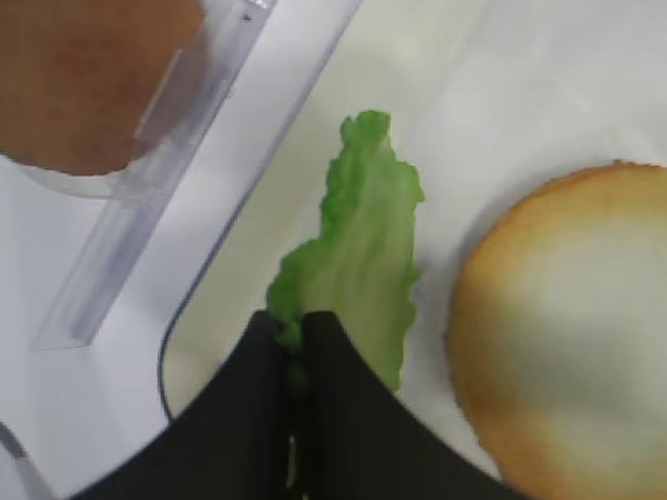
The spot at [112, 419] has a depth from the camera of 29.6 centimeters.
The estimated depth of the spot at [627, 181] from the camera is 17.6 centimeters.
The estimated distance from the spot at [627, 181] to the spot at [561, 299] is 3.6 centimeters.
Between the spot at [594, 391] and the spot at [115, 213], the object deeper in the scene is the spot at [115, 213].
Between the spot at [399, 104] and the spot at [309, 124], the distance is 3.2 centimeters.
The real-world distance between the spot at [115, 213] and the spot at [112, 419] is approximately 9.2 centimeters.
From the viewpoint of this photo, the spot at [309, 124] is 22.4 centimeters away.
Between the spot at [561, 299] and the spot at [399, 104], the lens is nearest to the spot at [561, 299].
